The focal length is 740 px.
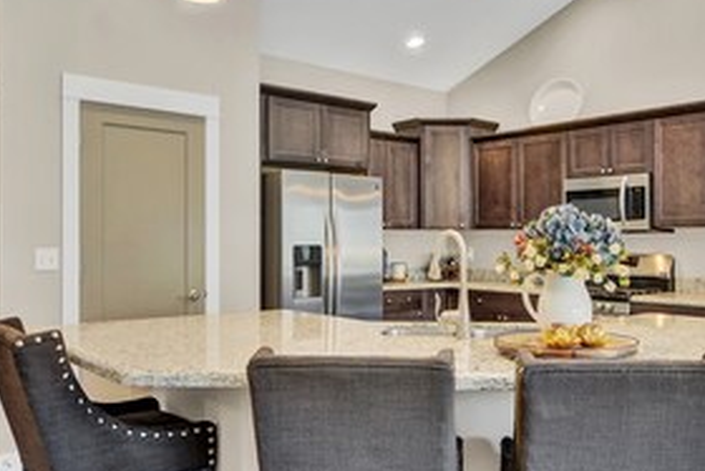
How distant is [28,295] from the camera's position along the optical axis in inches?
170

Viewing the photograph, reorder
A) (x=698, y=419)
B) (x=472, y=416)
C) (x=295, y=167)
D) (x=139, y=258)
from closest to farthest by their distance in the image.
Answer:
(x=698, y=419)
(x=472, y=416)
(x=139, y=258)
(x=295, y=167)

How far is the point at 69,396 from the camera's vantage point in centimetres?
229

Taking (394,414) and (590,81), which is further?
(590,81)

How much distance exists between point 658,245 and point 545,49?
2.01 meters

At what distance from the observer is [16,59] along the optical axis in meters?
4.30

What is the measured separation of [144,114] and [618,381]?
12.3 ft

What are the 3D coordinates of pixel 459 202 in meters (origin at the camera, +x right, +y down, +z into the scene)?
(0.97, -0.29, 6.47)

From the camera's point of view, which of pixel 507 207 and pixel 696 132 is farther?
pixel 507 207

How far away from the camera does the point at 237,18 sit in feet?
16.6

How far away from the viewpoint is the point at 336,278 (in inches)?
212

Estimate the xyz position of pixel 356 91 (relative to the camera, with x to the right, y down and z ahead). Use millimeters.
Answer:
(75, -1249, 6587)

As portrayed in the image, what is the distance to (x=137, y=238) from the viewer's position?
470cm

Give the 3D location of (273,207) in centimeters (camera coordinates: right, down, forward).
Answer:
(-51, -19, 532)

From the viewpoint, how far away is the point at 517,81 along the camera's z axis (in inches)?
255

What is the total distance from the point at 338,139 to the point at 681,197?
2599 millimetres

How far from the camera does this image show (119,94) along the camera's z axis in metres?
4.59

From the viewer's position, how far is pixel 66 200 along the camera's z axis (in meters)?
4.45

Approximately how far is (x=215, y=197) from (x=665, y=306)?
3085mm

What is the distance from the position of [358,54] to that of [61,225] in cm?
285

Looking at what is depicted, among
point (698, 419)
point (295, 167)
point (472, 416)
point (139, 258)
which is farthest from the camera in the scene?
point (295, 167)

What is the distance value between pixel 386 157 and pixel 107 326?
3527 mm

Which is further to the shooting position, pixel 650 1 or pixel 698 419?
pixel 650 1
